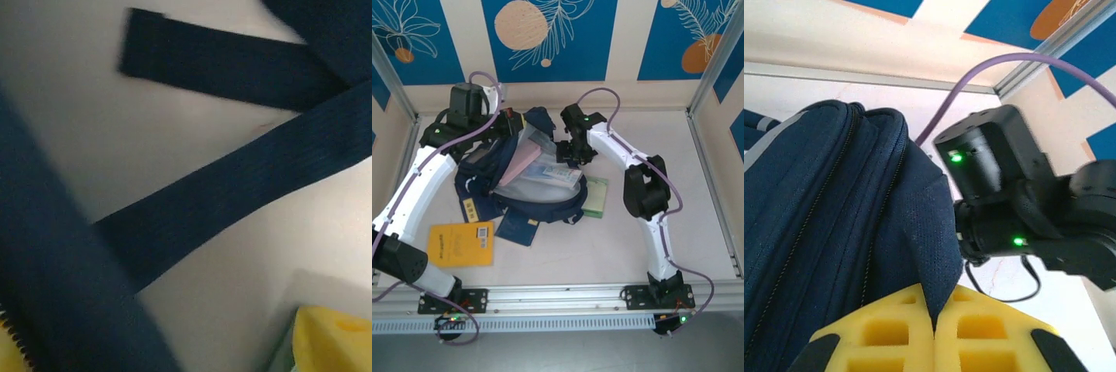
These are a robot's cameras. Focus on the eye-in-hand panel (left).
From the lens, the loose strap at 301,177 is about 0.15m away.
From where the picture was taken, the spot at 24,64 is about 0.16m away.
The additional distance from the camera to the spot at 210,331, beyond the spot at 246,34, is 0.03m.
